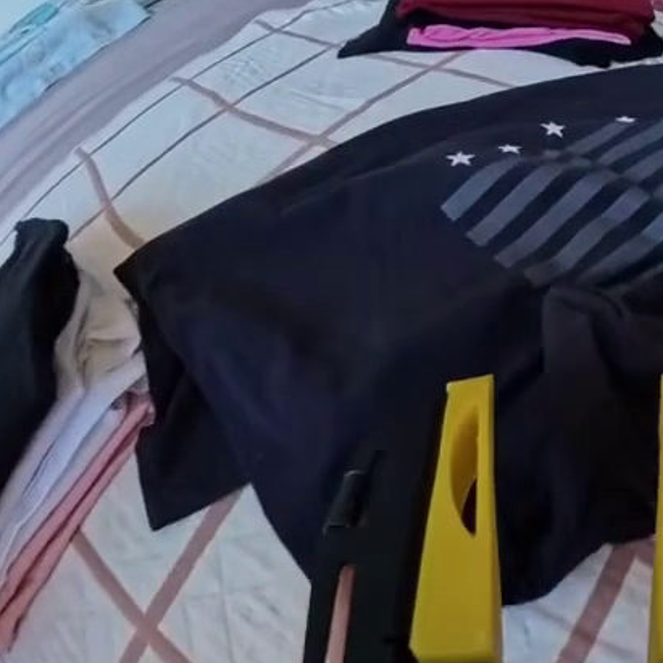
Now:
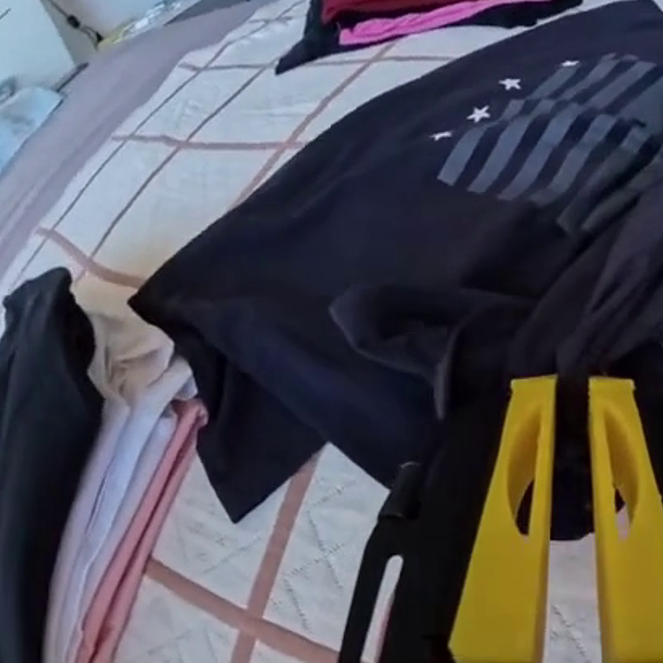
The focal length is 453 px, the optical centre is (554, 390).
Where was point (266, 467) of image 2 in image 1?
[190, 489]
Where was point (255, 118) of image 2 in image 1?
[302, 100]
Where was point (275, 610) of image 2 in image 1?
[169, 625]
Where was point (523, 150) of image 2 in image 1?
[538, 207]
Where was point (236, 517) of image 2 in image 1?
[155, 525]
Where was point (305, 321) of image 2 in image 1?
[263, 348]
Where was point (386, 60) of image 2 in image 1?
[444, 71]
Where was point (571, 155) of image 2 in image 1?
[586, 230]
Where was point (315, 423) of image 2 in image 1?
[242, 460]
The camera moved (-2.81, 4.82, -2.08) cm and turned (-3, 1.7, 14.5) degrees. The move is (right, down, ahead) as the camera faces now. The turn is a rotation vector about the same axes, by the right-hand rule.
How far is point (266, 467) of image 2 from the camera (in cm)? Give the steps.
Match in image 1: (190, 489)
Lens distortion: too large to triangulate
Depth by eye ≈ 21.0 cm
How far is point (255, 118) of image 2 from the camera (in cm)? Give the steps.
Match in image 1: (302, 100)
Lens distortion: too large to triangulate
Depth by eye ≈ 38.3 cm
